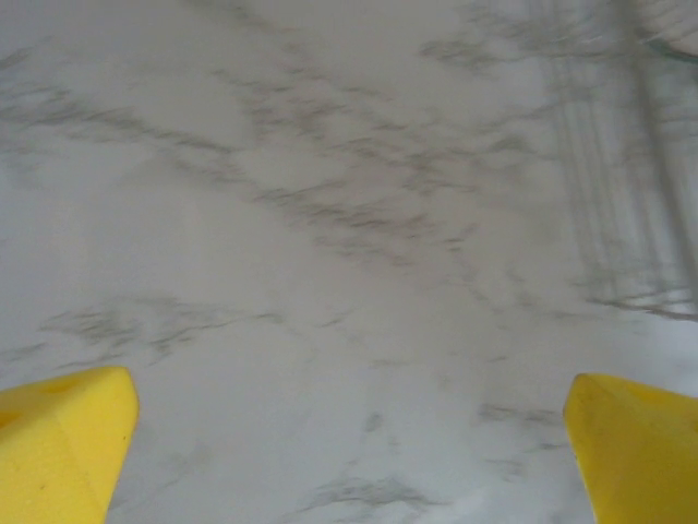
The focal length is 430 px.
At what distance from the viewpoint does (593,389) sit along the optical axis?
0.281ft

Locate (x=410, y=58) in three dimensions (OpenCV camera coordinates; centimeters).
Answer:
(4.8, -15.2, 32.1)

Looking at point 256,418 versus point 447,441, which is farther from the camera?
point 447,441

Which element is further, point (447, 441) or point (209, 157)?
point (447, 441)

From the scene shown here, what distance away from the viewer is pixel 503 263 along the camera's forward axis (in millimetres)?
323

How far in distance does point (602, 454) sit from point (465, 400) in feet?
0.748

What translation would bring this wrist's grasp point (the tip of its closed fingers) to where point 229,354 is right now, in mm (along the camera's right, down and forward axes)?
(-73, 27, 164)

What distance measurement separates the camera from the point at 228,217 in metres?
0.269

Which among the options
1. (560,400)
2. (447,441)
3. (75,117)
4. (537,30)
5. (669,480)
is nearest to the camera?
(669,480)

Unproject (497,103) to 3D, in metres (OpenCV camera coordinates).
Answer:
(0.120, -0.125, 0.339)

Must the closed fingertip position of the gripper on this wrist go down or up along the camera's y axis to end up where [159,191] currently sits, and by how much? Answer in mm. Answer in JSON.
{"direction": "up", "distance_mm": 71}

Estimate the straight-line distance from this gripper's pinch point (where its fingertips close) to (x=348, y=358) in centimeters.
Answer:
18.8

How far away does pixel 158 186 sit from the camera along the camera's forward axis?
0.259m

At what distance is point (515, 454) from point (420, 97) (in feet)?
0.889

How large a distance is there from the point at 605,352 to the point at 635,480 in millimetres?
312

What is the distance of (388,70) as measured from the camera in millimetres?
314

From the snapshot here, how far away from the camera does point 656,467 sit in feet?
0.227

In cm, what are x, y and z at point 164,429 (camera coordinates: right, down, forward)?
(-10.6, 9.7, 24.4)

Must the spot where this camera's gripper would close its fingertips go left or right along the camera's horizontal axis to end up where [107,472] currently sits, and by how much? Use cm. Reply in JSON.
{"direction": "left", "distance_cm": 5.0}

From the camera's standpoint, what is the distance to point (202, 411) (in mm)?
251

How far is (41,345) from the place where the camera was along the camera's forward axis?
0.232 meters

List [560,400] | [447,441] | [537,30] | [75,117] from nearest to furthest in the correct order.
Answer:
[75,117], [447,441], [560,400], [537,30]

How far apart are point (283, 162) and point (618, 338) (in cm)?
30.2

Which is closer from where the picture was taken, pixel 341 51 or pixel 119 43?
pixel 119 43

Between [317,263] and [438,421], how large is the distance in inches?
5.39

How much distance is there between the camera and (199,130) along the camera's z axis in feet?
0.885

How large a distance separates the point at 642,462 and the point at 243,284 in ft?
0.744
